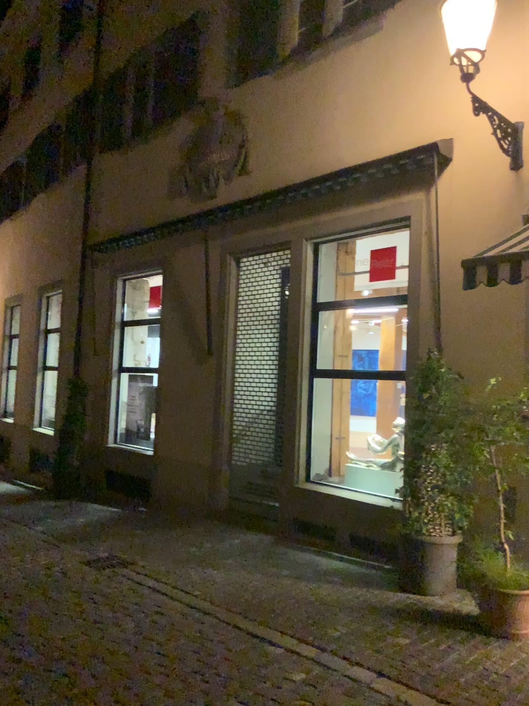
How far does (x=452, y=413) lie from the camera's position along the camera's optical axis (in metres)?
4.42

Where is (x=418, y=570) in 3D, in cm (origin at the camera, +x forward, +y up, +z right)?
(475, -183, 126)

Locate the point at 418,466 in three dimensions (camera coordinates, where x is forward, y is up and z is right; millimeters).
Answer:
(4922, -1014, 1306)

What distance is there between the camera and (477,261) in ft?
14.0

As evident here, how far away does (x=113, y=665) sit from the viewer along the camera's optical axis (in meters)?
3.74

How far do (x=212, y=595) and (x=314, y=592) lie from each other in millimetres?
863

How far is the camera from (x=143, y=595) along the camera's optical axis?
16.0 feet

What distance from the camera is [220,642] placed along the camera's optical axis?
4125mm

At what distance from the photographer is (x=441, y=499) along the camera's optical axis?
4617mm

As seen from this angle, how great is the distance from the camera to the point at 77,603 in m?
4.62

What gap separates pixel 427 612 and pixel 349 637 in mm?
703

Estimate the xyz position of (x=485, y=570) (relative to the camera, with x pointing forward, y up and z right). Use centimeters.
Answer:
(432, -166, 164)

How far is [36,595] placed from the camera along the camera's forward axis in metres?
4.72

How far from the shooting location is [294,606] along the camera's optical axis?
4.72 metres
